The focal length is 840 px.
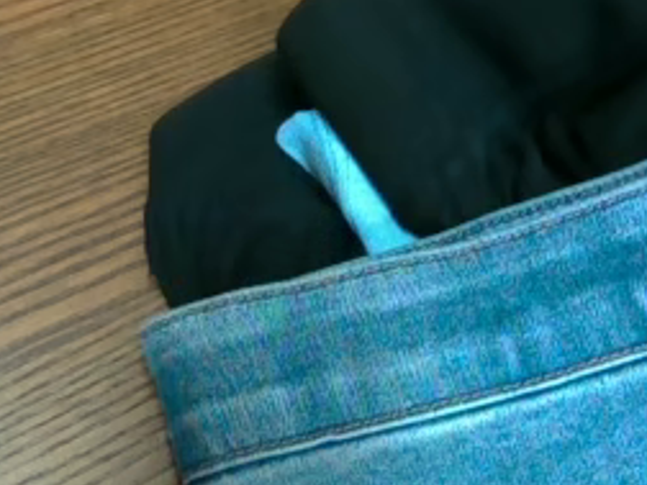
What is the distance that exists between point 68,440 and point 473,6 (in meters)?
0.163

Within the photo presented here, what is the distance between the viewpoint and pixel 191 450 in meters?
0.178

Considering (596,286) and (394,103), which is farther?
(394,103)

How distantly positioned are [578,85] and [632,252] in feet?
0.195

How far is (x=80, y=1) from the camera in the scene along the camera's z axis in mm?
252

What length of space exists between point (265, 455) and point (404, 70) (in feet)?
0.371

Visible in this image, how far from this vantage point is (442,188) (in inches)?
8.73

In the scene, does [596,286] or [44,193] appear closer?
[596,286]

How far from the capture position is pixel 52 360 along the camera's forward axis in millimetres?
202

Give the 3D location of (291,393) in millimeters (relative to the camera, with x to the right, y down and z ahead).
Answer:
(-7, 32, 181)

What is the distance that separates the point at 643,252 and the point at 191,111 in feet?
0.388

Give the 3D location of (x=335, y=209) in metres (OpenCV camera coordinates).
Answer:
(0.002, -0.009, 0.229)

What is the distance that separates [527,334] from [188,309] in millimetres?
74

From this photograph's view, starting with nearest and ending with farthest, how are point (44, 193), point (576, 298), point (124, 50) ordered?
point (576, 298), point (44, 193), point (124, 50)

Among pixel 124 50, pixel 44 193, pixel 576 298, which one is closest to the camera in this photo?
pixel 576 298

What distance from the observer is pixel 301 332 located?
18.6cm

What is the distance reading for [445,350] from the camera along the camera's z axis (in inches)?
7.48

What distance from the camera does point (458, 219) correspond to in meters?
0.222

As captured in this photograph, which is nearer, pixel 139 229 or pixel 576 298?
pixel 576 298

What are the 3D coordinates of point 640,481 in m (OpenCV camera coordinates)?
(0.065, 0.050, 0.192)

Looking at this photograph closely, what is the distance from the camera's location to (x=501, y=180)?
0.226m

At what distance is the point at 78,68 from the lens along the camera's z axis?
241mm

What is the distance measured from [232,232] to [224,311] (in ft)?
0.122
